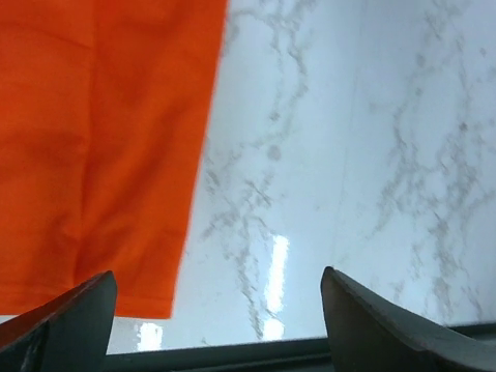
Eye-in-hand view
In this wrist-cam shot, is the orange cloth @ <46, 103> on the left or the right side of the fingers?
Left
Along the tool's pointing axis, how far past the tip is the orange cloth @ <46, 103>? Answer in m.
0.143 metres
